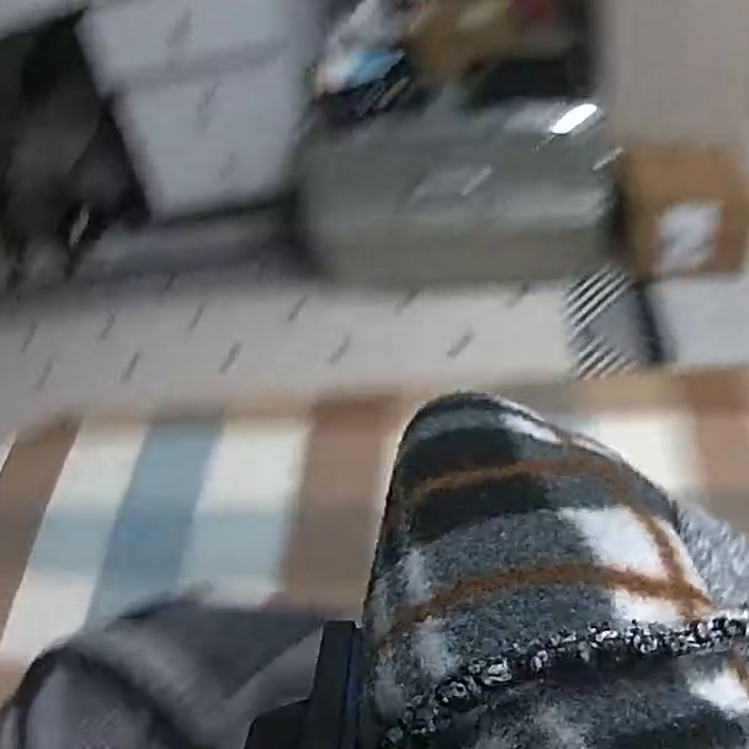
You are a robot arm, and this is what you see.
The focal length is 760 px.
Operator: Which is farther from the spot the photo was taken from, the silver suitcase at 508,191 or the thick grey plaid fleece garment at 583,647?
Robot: The silver suitcase
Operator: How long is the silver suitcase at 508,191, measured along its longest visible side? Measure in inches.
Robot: 18.4 in
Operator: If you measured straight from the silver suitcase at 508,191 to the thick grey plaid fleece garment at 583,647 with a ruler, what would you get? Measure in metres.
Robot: 1.042 m
